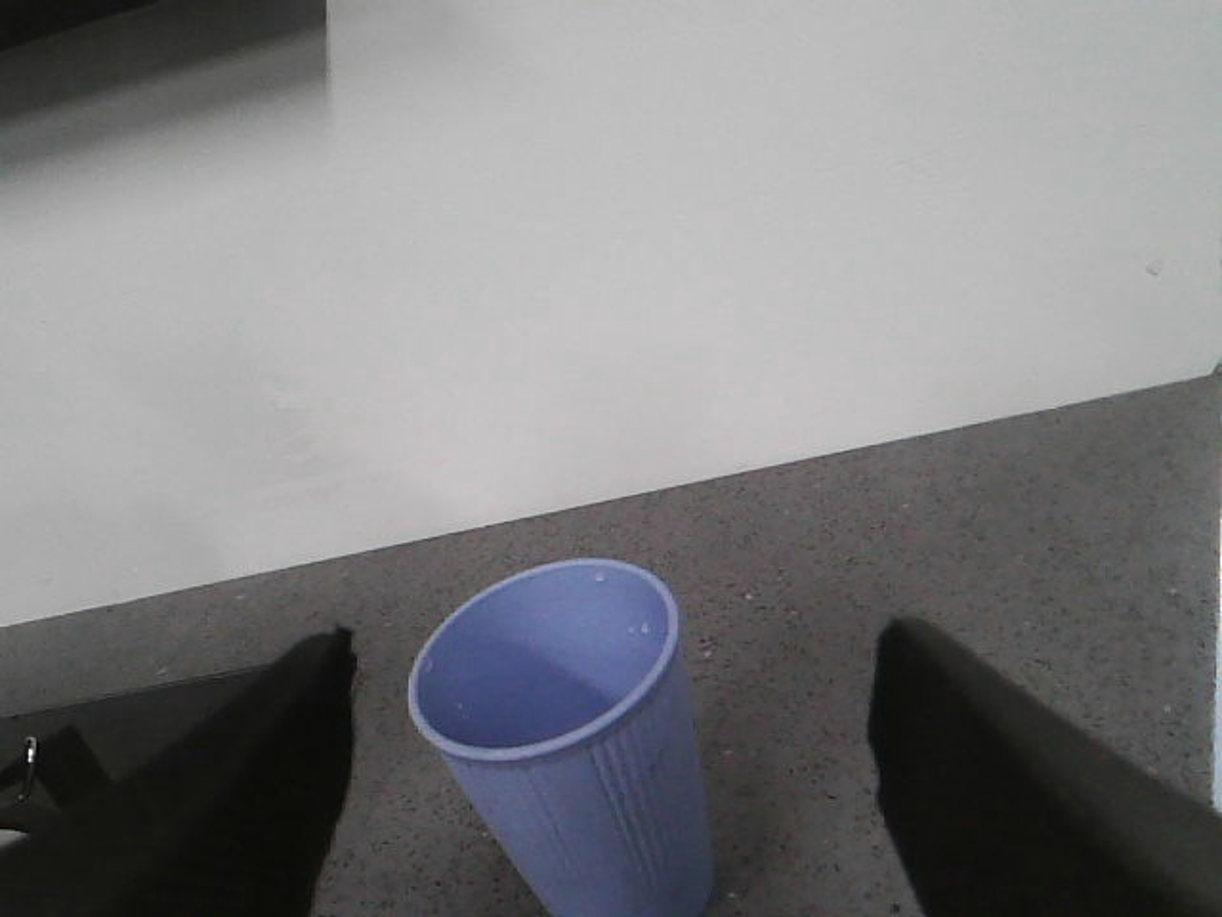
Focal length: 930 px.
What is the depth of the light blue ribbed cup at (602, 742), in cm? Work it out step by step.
True size ≈ 7.2 cm
Edge pixels: (450, 766), (693, 729)
Size in pixels = √((693 − 450)² + (766 − 729)²) = 246 px
Distance = focal length × true size / size in pixels = 930 × 7.2 / 246 = 27.2 cm
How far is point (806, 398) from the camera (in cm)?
52.6
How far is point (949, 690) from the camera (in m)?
0.09
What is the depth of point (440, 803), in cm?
39.2
